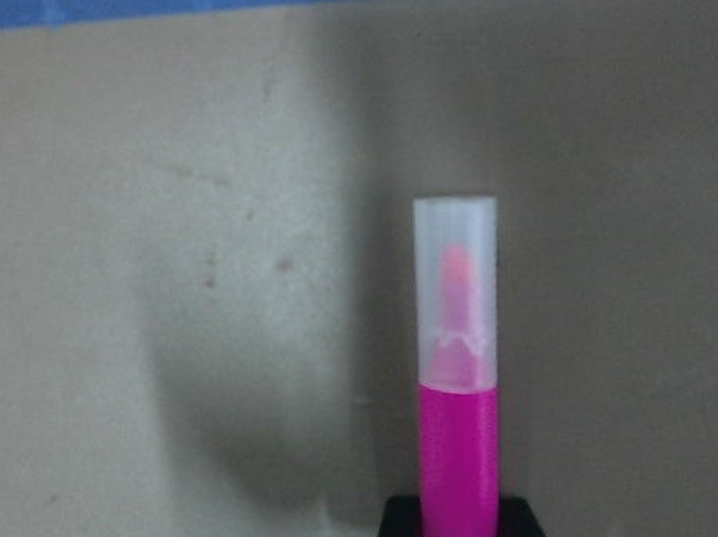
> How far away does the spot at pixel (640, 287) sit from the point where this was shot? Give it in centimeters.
From where the picture was taken, the spot at pixel (640, 287) is about 14 centimeters away.
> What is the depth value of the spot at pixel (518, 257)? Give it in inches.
The spot at pixel (518, 257) appears at a camera distance of 6 inches.
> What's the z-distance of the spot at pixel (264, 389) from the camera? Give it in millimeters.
The depth of the spot at pixel (264, 389) is 156 millimeters.
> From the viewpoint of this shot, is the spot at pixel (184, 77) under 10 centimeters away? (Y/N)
N
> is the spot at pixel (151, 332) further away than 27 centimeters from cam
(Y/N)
N
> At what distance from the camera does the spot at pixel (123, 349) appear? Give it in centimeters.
The estimated depth of the spot at pixel (123, 349) from the camera is 16 centimeters.
